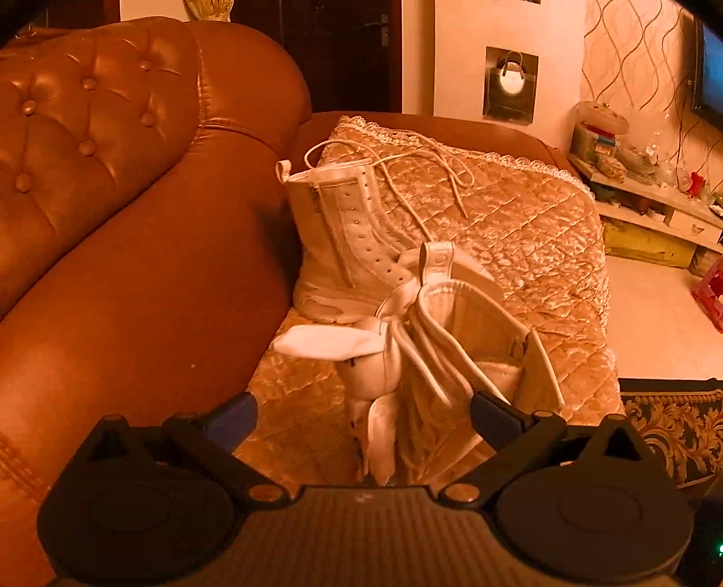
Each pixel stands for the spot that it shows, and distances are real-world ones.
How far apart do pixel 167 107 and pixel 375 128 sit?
0.356m

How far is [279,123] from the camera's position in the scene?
53.5 cm

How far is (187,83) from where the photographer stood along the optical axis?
361 mm

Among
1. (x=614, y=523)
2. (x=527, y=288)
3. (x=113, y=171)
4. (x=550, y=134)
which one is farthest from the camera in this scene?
(x=550, y=134)

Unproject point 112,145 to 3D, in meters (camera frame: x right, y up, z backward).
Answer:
(-0.292, 0.196, -0.269)

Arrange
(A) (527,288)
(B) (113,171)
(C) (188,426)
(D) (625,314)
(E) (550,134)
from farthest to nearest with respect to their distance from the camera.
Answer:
(E) (550,134) > (D) (625,314) > (A) (527,288) > (B) (113,171) > (C) (188,426)

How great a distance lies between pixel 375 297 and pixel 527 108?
1364 mm

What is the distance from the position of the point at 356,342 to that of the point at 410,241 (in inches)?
11.85

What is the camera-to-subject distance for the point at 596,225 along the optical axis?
49.3 cm

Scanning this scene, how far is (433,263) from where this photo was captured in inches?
8.03

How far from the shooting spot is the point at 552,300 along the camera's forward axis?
1.553ft

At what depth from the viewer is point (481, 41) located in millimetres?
1011

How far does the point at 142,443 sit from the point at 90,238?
317 millimetres

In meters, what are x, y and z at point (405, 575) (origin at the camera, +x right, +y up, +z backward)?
(0.006, -0.039, -0.039)

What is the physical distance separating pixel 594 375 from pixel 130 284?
58.2 centimetres

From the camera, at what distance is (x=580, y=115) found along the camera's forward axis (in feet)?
3.599

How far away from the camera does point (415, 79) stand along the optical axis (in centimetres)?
125.0

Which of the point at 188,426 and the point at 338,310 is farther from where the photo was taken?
the point at 338,310

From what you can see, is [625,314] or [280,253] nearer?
[280,253]

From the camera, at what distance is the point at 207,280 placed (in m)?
0.368

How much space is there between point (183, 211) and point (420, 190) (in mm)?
349

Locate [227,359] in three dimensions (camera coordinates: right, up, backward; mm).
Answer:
(-164, -52, -375)

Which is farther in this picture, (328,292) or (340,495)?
(328,292)
